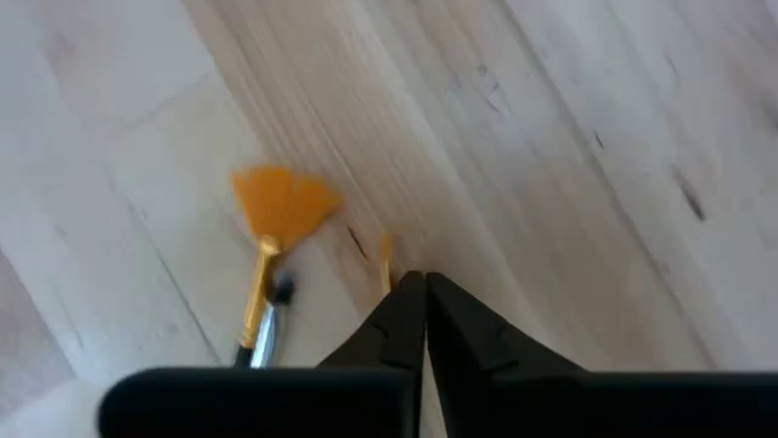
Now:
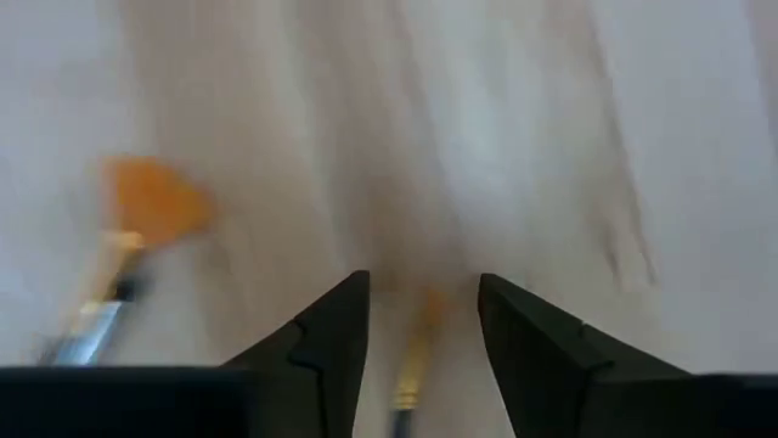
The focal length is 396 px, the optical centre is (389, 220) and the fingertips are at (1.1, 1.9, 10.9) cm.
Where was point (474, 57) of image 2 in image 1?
out of view
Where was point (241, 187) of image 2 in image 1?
[356, 164]
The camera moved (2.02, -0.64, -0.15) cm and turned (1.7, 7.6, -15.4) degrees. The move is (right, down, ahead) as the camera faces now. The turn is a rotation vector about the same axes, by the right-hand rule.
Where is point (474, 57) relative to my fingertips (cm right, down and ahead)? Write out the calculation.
Match in image 1: out of view, so can't triangulate
Estimated depth: about 10.3 cm
Right of the camera = (x - centre x) * depth / focal length = (474 - 389) * 10.3 / 396 = 2.2 cm
Down from the camera = (y - centre y) * depth / focal length = (57 - 220) * 10.3 / 396 = -4.2 cm
Offset = (right, down, depth) - fingertips = (2.2, -4.2, 10.3) - (1.1, 1.9, 10.9) = (1.1, -6.1, -0.6) cm
Between the fingers? no
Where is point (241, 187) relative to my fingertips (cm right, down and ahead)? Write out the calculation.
Match in image 1: (356, 164)
Lens distortion: small
With the camera's turn undone = (356, 164) rotated by (-1.7, -7.6, 15.4) degrees = (318, 161)
Shift in x = 318 - 241 = 77 px
Pixels from centre = 318 - 389 = -71 px
Depth = (focal length * move right - pixels from centre * move ahead) / shift = (396 * 2.02 - (-71) * (-0.15)) / 77 = (799.92 - 10.65) / 77 = 789.27 / 77 = 10.3 cm
Right of the camera = (x - centre x) * depth / focal length = (241 - 389) * 10.3 / 396 = -3.8 cm
Down from the camera = (y - centre y) * depth / focal length = (187 - 220) * 10.3 / 396 = -0.9 cm
Offset = (right, down, depth) - fingertips = (-3.8, -0.9, 10.3) - (1.1, 1.9, 10.9) = (-4.9, -2.8, -0.6) cm
Between the fingers? no
